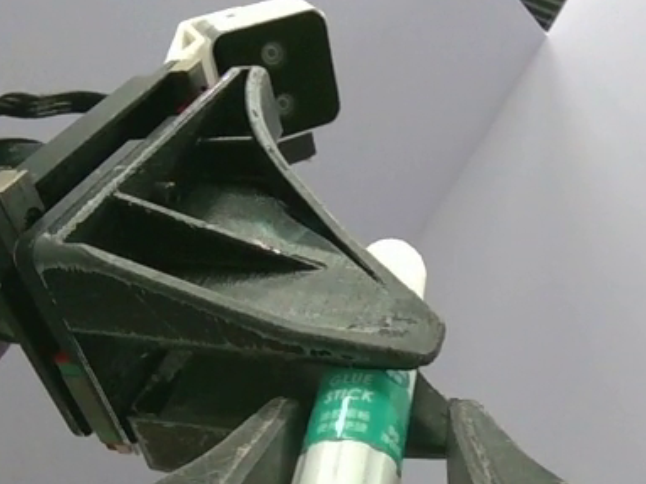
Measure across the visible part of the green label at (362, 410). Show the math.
True size ≈ 1.7 cm
Opposite edges: (317, 400), (406, 420)
Size in pixels = √((406 − 317)² + (420 − 400)²) = 91 px
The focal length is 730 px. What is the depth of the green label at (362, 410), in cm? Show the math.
Distance = focal length × true size / size in pixels = 730 × 1.7 / 91 = 13.6 cm
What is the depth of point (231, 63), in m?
0.24
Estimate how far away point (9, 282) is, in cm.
16.1
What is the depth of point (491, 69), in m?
0.90
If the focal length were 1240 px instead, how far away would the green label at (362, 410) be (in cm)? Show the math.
Distance = focal length × true size / size in pixels = 1240 × 1.7 / 91 = 23.2 cm
